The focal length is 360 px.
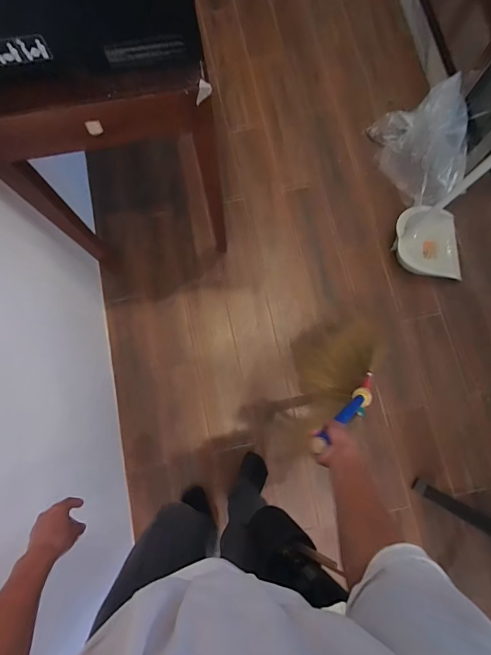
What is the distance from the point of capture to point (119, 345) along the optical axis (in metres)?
1.29

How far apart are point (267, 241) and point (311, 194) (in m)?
0.28

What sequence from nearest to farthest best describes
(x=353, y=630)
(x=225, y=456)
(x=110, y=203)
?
(x=353, y=630) < (x=225, y=456) < (x=110, y=203)

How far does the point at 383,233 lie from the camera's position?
1294 millimetres

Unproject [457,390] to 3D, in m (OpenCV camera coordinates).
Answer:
(0.762, 0.225, 1.286)

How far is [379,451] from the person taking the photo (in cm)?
123.1

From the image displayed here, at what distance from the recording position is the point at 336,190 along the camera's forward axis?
138.8cm

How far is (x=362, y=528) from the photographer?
0.42 m

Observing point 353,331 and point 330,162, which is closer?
point 353,331

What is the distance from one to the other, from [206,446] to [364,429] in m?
0.56

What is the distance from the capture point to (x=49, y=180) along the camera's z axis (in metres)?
1.12

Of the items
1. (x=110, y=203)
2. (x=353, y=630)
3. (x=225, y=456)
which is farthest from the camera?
(x=110, y=203)

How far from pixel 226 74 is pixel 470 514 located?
1875mm

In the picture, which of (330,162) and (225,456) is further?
(330,162)

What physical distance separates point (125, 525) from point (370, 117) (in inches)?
67.84

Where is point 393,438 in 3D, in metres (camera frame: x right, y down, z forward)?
(0.501, 0.377, 1.212)

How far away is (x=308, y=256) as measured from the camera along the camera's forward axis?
1306 millimetres

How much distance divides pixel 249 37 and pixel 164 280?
1126 millimetres

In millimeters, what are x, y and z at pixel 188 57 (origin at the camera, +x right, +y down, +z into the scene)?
(-96, -453, 600)

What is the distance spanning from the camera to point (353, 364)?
124.5cm

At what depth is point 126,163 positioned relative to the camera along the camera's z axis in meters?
1.36

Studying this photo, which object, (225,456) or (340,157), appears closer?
(225,456)

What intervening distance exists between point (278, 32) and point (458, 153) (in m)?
0.98
